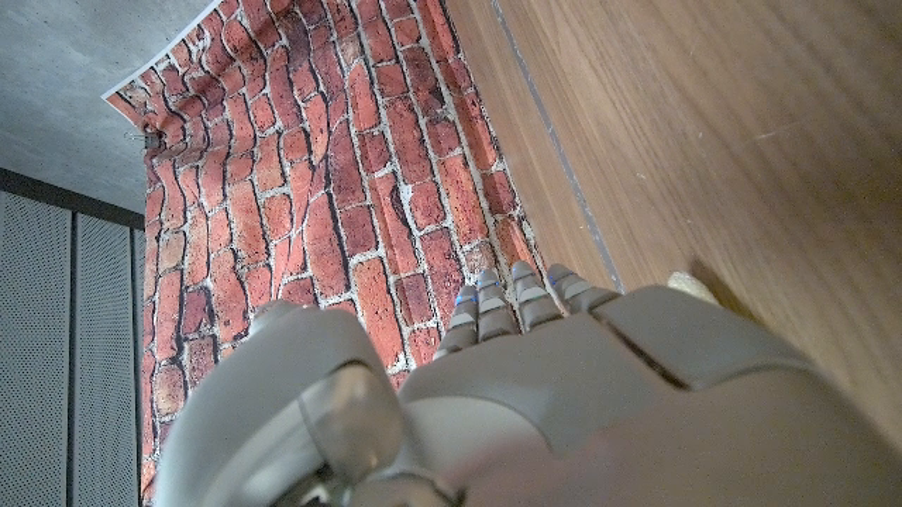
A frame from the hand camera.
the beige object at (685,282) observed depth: 17cm
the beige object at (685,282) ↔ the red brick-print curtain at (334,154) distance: 62cm
